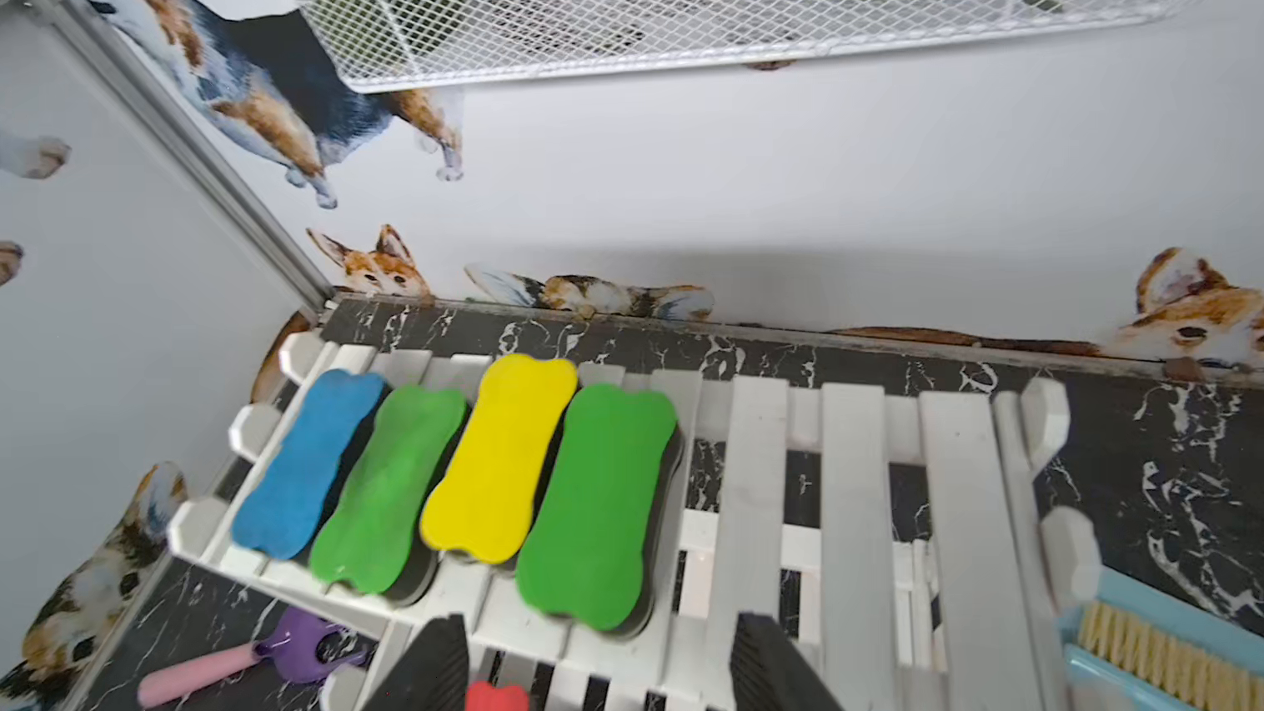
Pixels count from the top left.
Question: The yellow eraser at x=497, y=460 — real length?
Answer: It's about 6.9 cm long.

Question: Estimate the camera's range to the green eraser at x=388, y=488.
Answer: I'd say 19.7 cm.

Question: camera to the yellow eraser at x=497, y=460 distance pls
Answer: I'd estimate 19.3 cm.

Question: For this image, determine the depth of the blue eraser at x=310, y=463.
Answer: It's 21.3 cm away.

